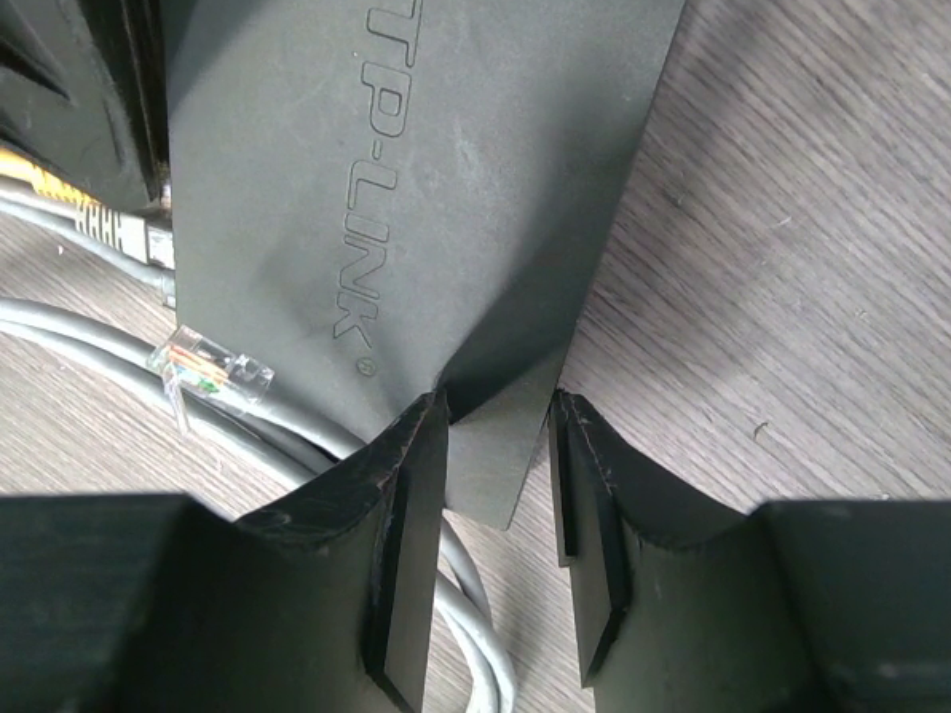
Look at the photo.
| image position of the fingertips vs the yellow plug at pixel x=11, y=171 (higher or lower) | lower |
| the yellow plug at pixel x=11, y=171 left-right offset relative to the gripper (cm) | 12.7 to the left |
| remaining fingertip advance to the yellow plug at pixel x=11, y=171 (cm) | 5.1 |
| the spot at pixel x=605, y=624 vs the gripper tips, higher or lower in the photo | lower |
